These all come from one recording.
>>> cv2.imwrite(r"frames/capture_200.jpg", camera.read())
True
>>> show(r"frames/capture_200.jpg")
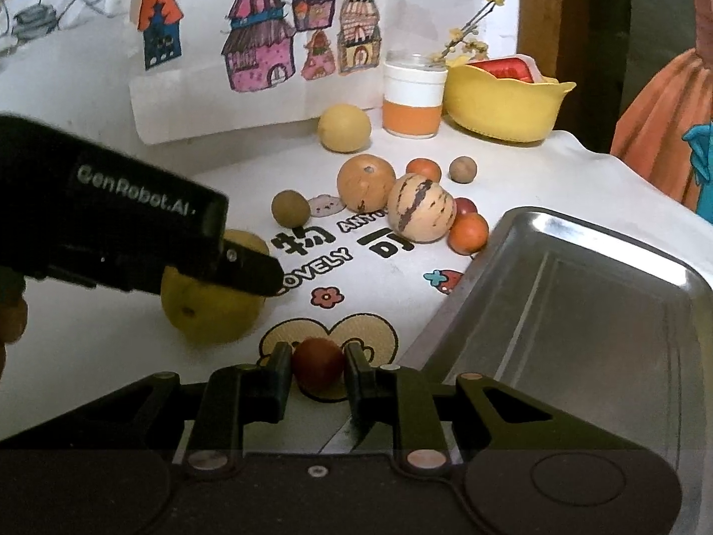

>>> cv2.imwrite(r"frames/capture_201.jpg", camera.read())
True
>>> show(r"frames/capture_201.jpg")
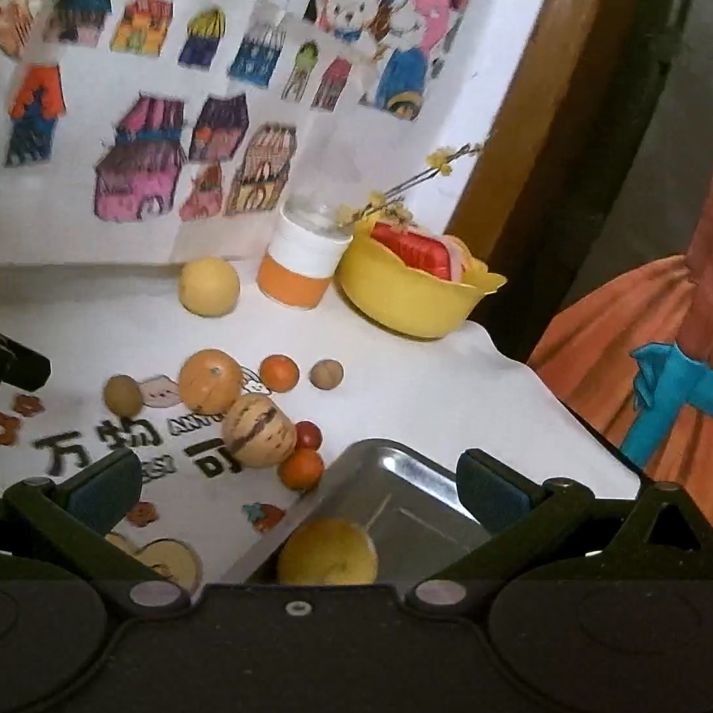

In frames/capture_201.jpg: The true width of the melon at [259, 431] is 4.9 centimetres.
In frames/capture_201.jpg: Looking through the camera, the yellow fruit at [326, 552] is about 22.5 centimetres away.
